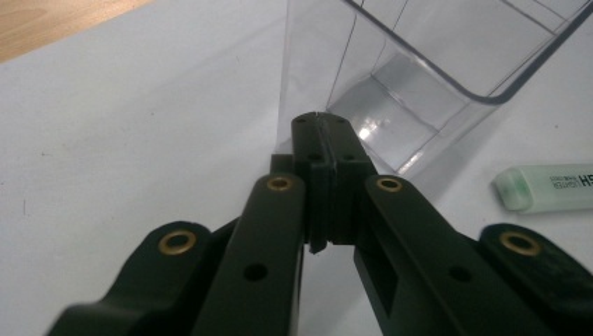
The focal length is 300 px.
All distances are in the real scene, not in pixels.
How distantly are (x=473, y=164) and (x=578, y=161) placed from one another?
68 mm

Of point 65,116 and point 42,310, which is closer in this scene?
point 42,310

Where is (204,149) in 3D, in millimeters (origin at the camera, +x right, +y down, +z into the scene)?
(-48, -10, 159)

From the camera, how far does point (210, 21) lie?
199 mm

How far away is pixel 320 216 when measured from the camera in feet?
0.292

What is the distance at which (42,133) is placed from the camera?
153 millimetres

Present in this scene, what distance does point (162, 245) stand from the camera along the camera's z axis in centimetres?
6.3

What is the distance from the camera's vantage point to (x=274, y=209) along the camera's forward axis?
2.81 inches

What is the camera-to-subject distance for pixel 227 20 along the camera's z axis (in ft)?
0.661

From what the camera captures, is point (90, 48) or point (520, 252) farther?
point (90, 48)

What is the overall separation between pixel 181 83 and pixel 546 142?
22.2 cm

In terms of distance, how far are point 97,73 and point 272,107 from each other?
0.334 ft

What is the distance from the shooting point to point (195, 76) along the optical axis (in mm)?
178

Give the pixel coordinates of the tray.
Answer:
(448,84)

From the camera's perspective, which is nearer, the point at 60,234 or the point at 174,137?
the point at 60,234

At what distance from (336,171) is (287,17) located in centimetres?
14.3

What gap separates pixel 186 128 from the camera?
6.41 inches

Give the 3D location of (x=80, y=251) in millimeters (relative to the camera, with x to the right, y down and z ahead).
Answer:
(-94, 36, 132)
